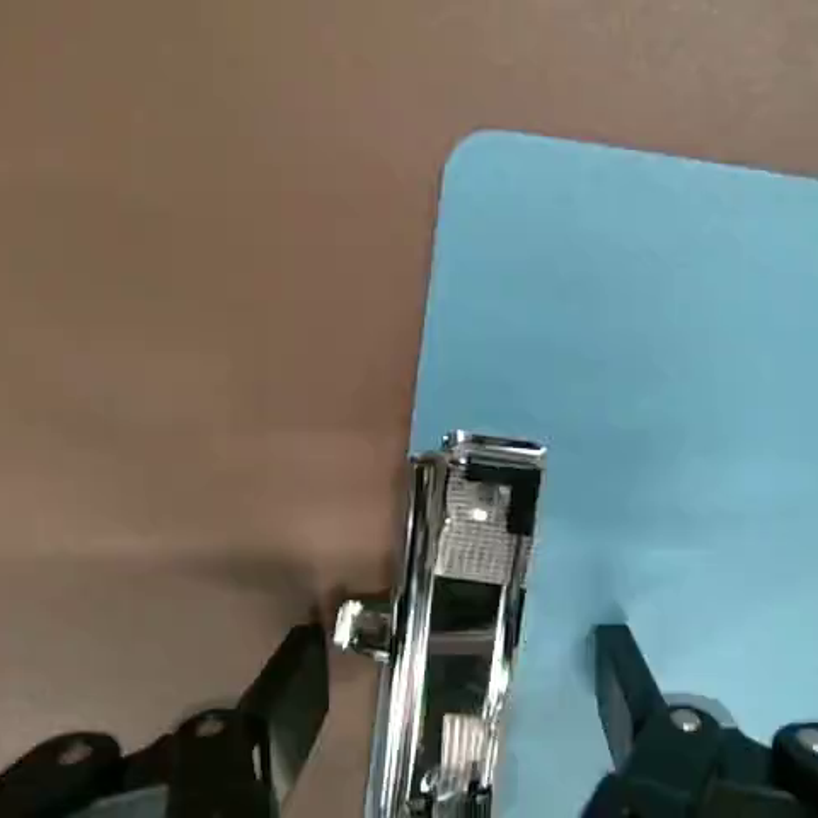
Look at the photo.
(1) How far are the pincers' tips from the metal clip at <466, 563>?
Solution: ~2.9 centimetres
